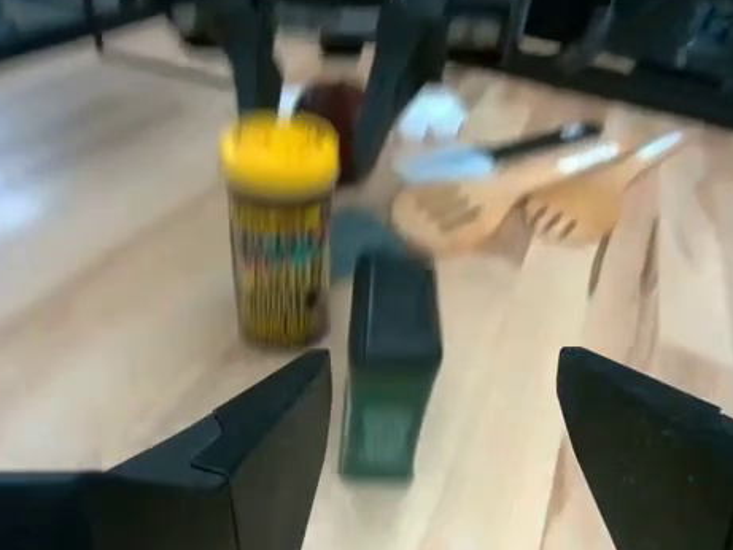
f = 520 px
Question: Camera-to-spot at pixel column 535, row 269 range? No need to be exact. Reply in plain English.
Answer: Estimated at 341 millimeters.

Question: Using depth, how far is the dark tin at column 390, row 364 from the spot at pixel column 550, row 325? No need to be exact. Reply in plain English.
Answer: 167 millimeters

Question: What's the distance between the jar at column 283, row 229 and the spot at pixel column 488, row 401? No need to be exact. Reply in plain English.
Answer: Looks like 133 millimeters.

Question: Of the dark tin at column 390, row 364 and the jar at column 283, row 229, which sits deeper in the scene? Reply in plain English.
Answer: The jar, I'd say.

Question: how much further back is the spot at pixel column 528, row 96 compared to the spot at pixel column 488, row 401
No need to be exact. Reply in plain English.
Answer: by 330 millimeters

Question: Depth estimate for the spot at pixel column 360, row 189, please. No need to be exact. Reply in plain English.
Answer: Its depth is about 398 millimeters.

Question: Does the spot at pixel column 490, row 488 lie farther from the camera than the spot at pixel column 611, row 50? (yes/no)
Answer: No

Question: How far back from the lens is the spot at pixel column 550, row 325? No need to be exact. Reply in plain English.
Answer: Somewhere near 301 millimeters.

